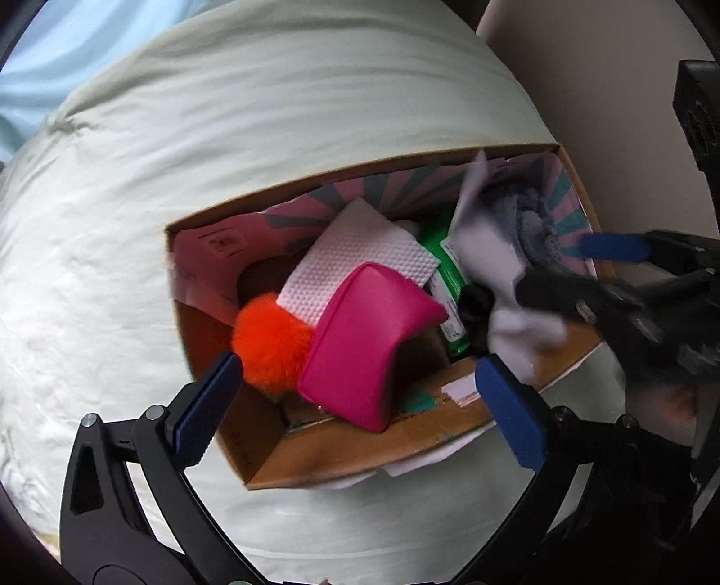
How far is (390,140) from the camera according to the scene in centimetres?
27.0

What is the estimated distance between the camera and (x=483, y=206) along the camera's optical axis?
21.0 cm

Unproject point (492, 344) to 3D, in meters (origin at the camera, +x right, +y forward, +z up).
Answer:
(0.093, 0.176, -0.046)

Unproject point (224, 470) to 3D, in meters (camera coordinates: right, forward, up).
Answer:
(-0.135, 0.205, -0.191)

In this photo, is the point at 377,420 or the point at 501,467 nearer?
the point at 377,420

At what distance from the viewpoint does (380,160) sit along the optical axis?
156mm

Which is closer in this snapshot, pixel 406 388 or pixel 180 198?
pixel 406 388

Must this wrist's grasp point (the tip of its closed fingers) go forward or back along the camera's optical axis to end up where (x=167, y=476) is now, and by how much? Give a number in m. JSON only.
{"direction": "back", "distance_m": 0.086}

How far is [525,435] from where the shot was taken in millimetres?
69

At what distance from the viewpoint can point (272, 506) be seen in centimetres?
20.1

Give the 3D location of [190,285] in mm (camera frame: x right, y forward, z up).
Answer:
(-104, 148, -4)

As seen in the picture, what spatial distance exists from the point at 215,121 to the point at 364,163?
0.231 meters

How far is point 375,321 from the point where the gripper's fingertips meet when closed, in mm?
27

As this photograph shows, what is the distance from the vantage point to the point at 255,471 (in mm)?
133

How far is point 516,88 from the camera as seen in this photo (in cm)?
30.7

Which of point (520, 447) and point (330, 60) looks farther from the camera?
point (330, 60)

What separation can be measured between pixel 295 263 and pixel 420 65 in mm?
317

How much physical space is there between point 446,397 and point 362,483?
0.134 meters

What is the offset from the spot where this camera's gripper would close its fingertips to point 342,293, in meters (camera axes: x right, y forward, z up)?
(-0.010, 0.033, 0.026)

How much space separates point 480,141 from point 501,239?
17.9 cm

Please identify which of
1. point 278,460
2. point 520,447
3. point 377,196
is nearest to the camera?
point 520,447

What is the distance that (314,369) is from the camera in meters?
0.157

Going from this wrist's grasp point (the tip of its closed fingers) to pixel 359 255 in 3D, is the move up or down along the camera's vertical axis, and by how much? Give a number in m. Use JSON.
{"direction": "up", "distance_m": 0.050}

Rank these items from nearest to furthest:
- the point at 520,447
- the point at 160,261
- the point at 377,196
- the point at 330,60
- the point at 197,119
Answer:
the point at 520,447 < the point at 377,196 < the point at 160,261 < the point at 197,119 < the point at 330,60

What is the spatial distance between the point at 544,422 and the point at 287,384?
0.476 ft

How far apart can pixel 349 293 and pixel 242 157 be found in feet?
0.657

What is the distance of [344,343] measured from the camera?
155 millimetres
